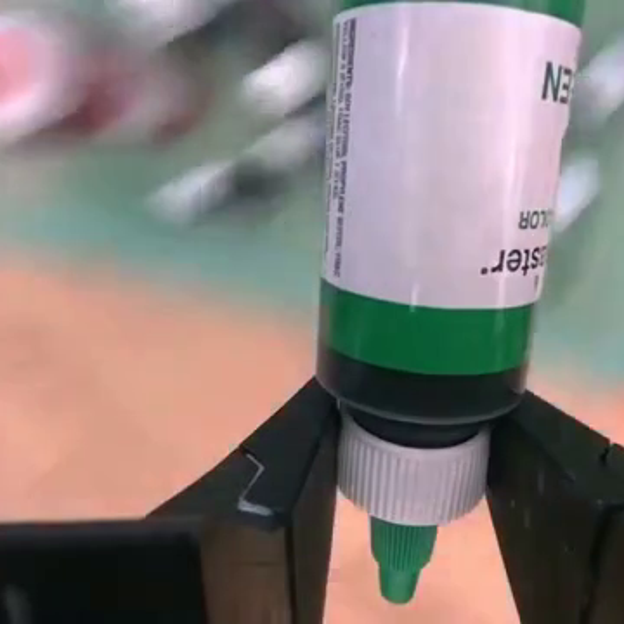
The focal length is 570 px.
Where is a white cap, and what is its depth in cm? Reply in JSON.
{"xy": [415, 486], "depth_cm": 8.7}
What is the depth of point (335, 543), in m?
0.28
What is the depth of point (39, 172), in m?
0.25
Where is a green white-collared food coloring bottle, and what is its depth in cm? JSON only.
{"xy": [455, 70], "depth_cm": 7.0}
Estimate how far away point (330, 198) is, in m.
0.09
